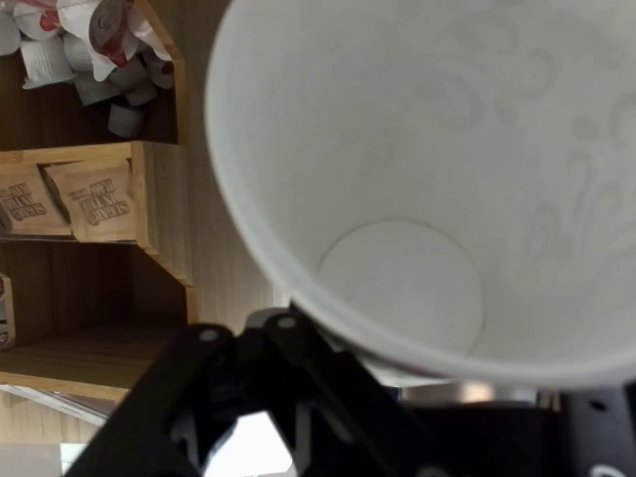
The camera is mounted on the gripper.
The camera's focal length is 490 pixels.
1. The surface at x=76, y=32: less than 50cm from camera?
Yes.
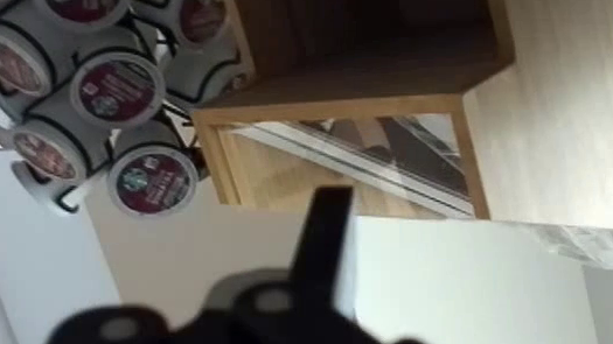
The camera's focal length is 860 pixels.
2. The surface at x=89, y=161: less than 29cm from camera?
No.
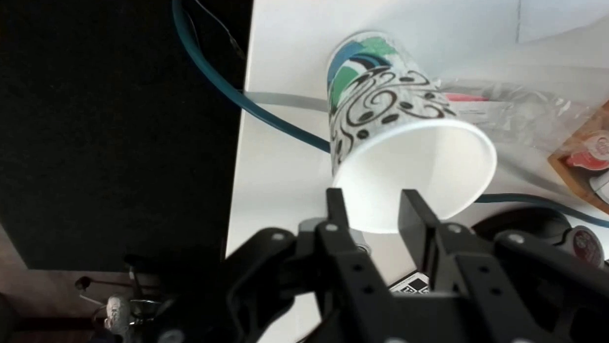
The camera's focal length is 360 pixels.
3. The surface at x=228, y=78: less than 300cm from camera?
Yes.
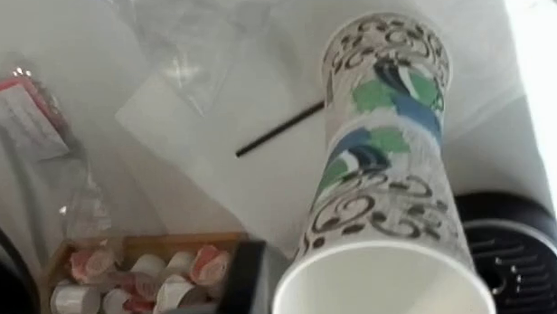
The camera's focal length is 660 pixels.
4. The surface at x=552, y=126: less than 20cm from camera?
No.
